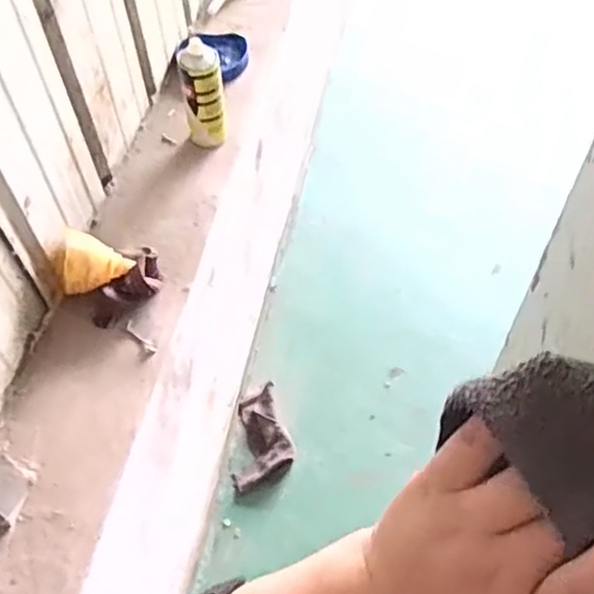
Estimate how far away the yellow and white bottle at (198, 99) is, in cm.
106.8
